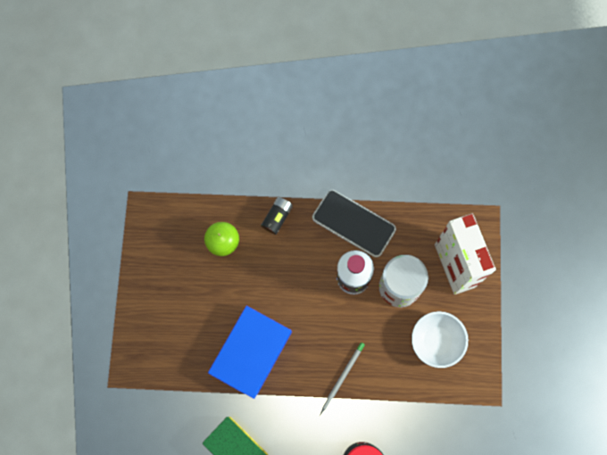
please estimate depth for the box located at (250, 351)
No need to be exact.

Around 1.3 m.

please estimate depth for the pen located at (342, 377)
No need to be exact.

Around 1.3 m.

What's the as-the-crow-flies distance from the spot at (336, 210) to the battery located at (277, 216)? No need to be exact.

Around 0.1 m.

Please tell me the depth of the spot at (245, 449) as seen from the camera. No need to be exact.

Around 1.3 m.

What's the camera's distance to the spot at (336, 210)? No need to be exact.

Around 1.4 m.

